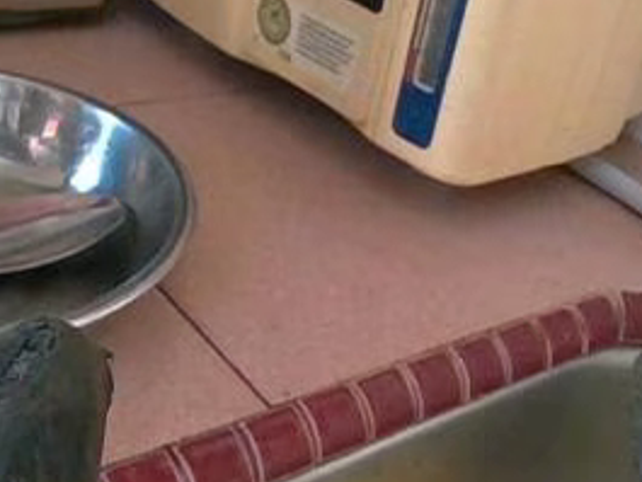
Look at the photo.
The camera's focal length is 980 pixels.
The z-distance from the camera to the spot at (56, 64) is 422 mm.
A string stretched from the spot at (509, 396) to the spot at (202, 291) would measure 103 mm.
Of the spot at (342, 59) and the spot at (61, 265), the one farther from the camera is the spot at (342, 59).
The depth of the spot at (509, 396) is 307 mm.
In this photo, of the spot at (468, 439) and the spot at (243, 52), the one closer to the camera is the spot at (468, 439).
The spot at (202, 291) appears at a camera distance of 304 mm.
